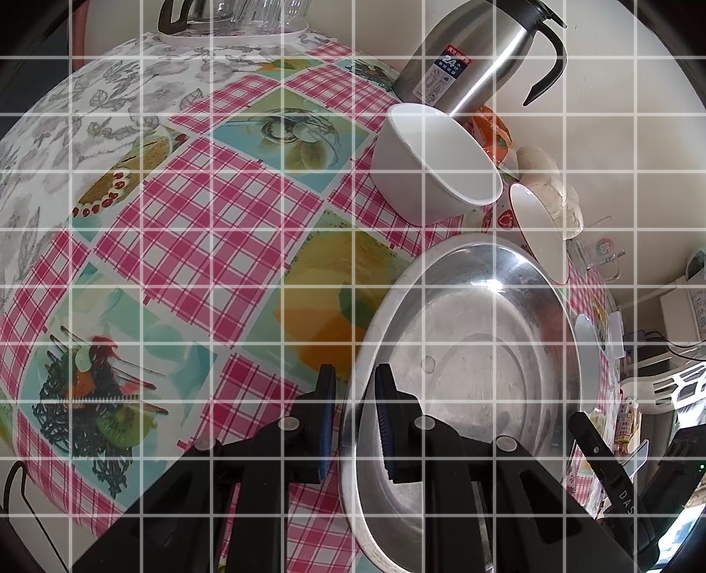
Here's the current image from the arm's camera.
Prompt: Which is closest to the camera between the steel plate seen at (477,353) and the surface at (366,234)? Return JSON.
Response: {"value": "steel plate seen at (477,353)"}

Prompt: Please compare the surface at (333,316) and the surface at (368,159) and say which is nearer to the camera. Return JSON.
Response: {"value": "surface at (333,316)"}

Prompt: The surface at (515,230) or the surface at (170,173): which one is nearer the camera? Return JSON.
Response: {"value": "surface at (170,173)"}

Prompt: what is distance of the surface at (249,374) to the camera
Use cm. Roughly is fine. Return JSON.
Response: {"value_cm": 14}

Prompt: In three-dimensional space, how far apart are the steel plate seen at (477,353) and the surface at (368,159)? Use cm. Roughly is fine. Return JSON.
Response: {"value_cm": 19}

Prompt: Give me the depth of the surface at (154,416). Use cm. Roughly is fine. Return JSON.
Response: {"value_cm": 11}

